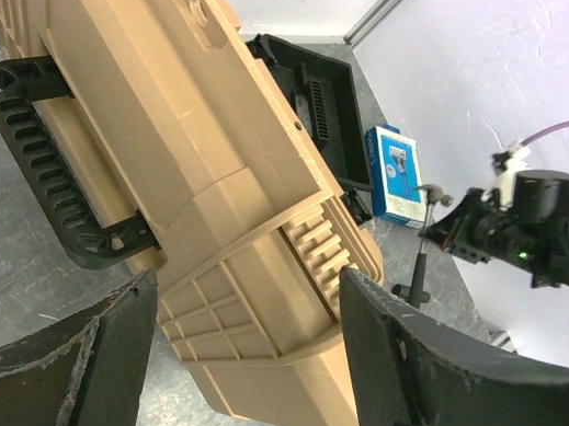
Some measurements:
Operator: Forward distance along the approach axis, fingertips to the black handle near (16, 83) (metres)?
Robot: ~0.148 metres
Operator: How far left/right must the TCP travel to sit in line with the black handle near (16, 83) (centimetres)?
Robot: left by 13.9 centimetres
